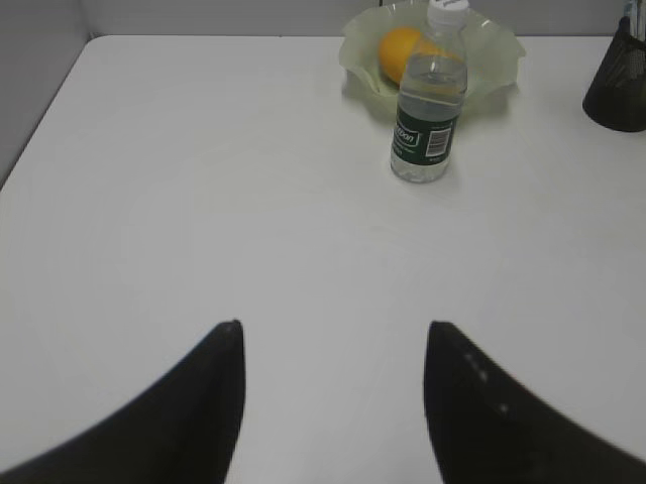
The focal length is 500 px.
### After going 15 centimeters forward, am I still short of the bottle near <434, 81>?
yes

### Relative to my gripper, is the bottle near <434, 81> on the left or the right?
Should be right.

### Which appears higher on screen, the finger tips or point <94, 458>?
The finger tips are higher in the camera image.

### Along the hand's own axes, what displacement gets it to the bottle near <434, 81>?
It's 8.9 centimeters to the right, 3.9 centimeters up and 33.7 centimeters forward in the gripper's frame.

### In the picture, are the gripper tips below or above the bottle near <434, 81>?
In the picture, the gripper tips are below the bottle near <434, 81>.

